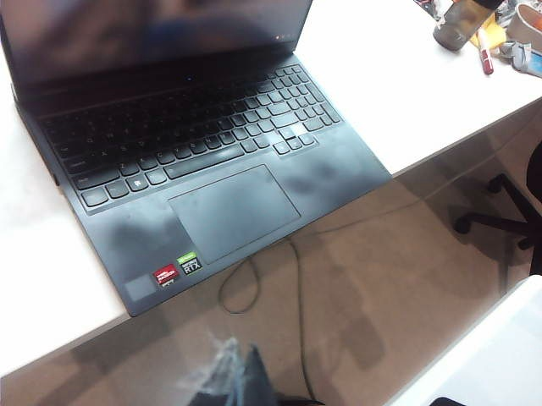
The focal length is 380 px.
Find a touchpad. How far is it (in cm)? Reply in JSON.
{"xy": [233, 211], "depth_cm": 39.2}
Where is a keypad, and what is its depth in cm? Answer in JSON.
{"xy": [183, 126], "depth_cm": 42.4}
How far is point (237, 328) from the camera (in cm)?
109.6
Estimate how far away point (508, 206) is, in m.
1.84
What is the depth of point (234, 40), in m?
0.47
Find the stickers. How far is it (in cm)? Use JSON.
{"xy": [163, 276], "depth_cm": 33.5}
